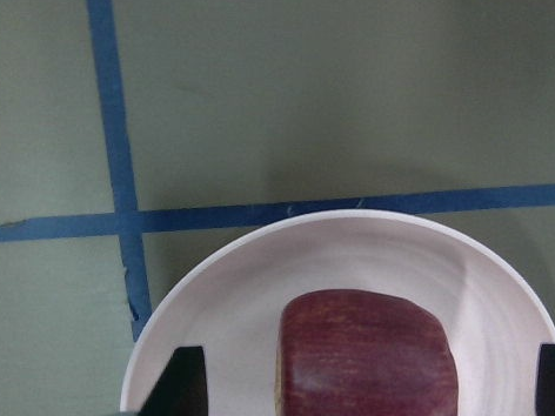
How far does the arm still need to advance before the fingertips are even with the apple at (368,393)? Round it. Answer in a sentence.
The axial distance from the jaws to the apple at (368,393) is 0.02 m.
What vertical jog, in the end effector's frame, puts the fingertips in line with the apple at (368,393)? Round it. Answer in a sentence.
The up/down move of the end effector in its own frame that lines it up with the apple at (368,393) is 0.02 m down.
